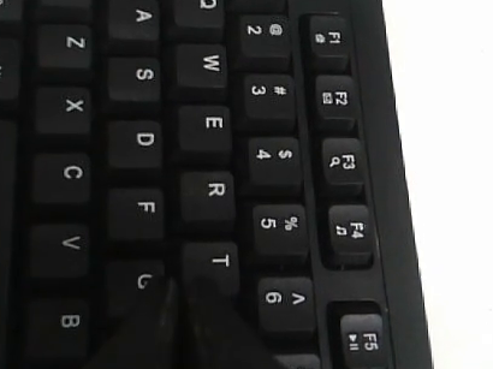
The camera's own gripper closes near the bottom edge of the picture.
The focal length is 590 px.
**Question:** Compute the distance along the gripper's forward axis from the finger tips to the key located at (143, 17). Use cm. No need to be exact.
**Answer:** Only counting the approach direction, the key located at (143, 17) is forward of the fingertip plane by 7 centimetres.

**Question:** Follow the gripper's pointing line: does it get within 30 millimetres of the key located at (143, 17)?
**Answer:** No

